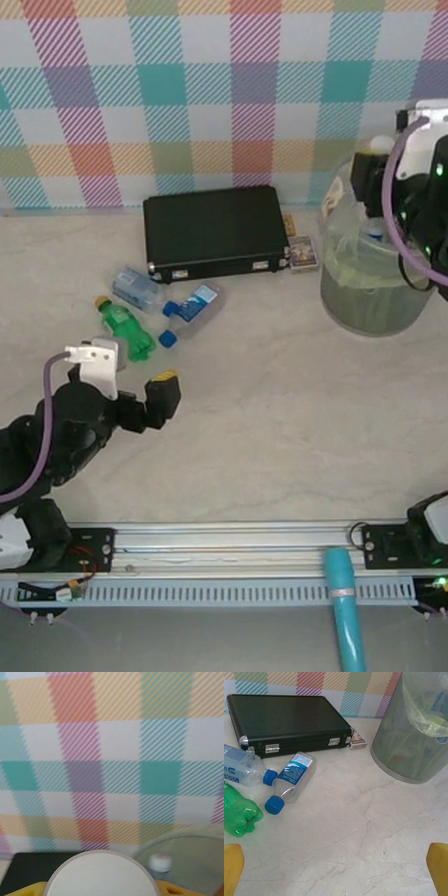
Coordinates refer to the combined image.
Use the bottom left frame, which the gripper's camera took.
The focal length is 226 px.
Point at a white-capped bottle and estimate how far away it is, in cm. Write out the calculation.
Pixel: (160, 863)
Endpoints: (149, 861), (171, 866)
Size in the image = sqrt((171 - 149)**2 + (866 - 861)**2) = 23 px
Physical size ~ 3.4 cm
Distance from the camera = focal length * physical size / size in the image = 226 * 3.4 / 23 = 33.4 cm
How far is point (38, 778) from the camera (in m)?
0.576
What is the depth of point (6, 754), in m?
0.549
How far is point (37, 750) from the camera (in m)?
0.525
